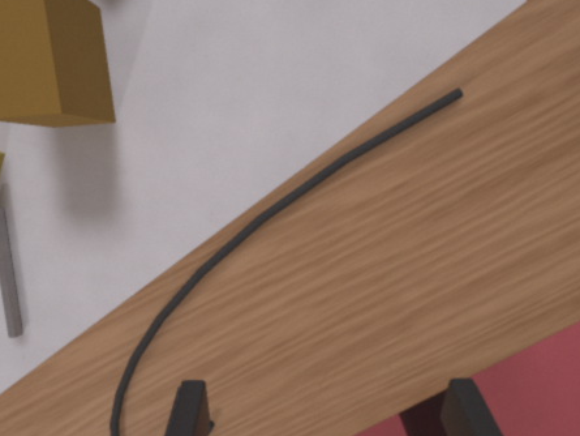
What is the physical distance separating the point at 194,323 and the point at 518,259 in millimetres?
206

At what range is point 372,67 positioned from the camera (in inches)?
9.13

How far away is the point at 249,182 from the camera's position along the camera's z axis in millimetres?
244

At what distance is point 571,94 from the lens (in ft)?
0.761

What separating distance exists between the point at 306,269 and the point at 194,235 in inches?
2.86

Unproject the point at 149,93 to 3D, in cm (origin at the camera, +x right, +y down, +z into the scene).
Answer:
(-8.2, -7.3, 23.7)

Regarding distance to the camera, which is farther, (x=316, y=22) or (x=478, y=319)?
(x=478, y=319)

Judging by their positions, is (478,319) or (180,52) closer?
(180,52)

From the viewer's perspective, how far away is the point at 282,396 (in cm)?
26.5

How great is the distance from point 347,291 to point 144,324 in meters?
0.132

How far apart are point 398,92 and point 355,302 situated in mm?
129

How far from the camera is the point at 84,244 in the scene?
25.2cm

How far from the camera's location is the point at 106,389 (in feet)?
0.876

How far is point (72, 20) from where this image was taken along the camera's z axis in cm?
20.0

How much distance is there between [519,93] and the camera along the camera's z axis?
0.763ft

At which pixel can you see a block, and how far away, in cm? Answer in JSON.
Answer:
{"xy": [34, 48], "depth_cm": 18.1}

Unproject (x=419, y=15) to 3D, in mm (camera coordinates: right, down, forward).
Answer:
(73, -114, 227)

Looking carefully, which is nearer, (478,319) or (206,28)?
(206,28)
